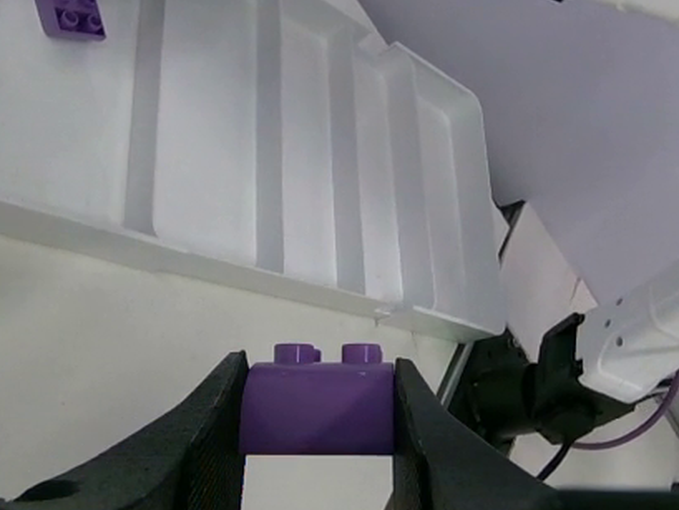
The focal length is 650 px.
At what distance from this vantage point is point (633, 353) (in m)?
0.454

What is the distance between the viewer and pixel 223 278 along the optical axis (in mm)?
437

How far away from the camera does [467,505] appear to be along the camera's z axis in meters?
0.066

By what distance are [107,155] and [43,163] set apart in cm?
4.2

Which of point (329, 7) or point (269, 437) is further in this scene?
point (329, 7)

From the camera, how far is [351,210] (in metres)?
0.543

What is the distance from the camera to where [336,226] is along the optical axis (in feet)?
1.773

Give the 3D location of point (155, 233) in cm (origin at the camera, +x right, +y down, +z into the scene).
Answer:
(-11.9, -1.4, 42.3)

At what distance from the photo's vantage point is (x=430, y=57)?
72.4 centimetres

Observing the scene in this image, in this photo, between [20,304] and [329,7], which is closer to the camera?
[20,304]

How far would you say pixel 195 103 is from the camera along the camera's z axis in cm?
48.0

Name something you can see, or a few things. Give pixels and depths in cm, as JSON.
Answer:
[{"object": "purple lego", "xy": [317, 406], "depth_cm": 12.8}]

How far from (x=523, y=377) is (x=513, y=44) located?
0.345 metres

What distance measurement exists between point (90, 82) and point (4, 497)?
0.839ft

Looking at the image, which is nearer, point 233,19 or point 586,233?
point 233,19

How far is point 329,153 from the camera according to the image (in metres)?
0.567

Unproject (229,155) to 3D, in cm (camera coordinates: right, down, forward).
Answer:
(-8.1, -7.3, 48.8)

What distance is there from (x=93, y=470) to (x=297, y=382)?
0.053m
